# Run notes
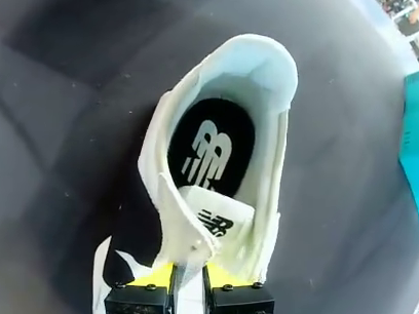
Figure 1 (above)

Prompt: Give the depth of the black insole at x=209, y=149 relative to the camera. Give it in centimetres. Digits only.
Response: 16.2

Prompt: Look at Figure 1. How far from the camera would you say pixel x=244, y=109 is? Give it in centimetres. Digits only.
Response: 15.4

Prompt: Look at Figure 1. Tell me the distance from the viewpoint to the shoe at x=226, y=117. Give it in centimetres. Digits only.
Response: 16.3

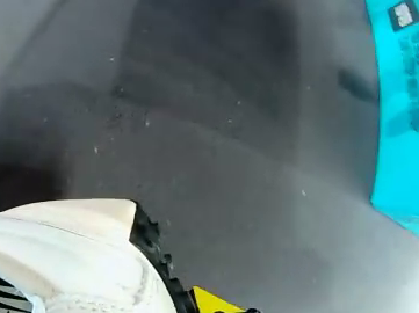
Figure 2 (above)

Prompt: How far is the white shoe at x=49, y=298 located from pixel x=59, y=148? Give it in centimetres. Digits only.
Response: 12.1

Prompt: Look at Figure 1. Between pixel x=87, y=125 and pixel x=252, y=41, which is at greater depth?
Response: pixel x=87, y=125

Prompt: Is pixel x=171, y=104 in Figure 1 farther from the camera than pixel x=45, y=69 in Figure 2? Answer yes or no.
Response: No

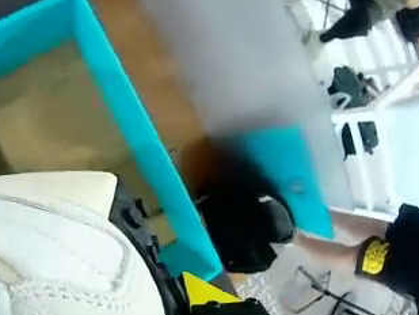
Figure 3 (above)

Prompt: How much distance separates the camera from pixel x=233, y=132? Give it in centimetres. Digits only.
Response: 108.2

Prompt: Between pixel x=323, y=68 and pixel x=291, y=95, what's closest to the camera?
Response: pixel x=291, y=95

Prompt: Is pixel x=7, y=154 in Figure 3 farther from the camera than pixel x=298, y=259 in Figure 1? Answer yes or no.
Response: Yes

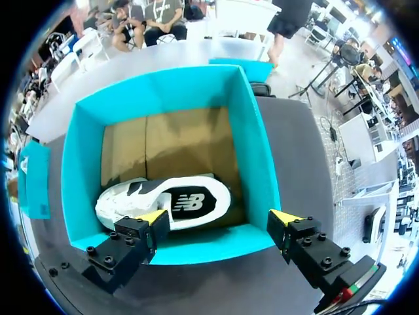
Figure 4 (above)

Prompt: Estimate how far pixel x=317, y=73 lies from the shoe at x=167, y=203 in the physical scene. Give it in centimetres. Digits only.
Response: 298.5

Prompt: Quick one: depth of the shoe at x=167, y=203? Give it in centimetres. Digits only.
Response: 18.8

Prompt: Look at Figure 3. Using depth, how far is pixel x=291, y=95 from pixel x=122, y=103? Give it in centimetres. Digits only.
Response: 53.3

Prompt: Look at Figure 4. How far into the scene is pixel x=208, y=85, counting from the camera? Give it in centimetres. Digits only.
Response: 25.2

